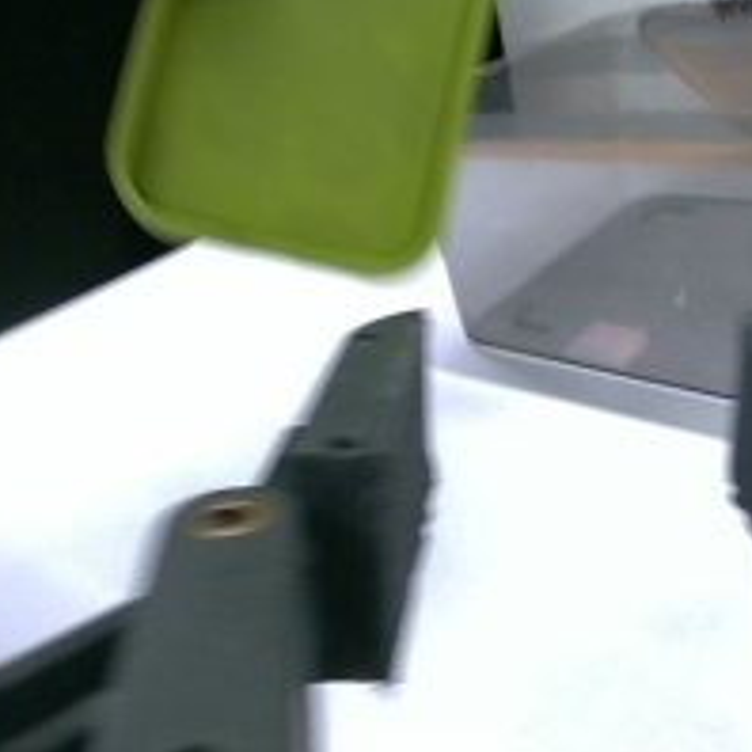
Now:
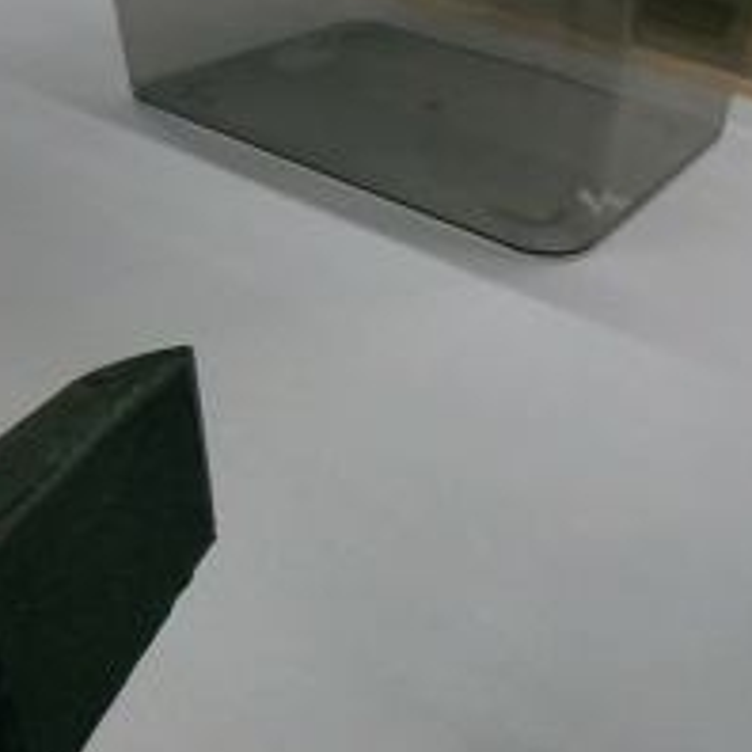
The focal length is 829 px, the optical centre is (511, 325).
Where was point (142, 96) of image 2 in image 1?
[476, 337]
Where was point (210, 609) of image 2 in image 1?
out of view
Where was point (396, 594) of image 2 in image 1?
out of view
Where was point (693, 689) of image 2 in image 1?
out of view
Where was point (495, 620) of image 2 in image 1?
out of view
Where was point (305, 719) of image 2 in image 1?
out of view
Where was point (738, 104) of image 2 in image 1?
out of view
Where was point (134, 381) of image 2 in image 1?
on the gripper
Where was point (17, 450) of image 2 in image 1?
on the gripper
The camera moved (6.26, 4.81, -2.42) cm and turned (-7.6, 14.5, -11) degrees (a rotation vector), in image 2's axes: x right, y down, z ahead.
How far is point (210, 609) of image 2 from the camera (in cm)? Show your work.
In image 1: out of view, so can't triangulate
Depth ≈ 16.0 cm
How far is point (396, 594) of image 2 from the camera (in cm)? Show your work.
In image 1: out of view, so can't triangulate
Depth ≈ 16.6 cm
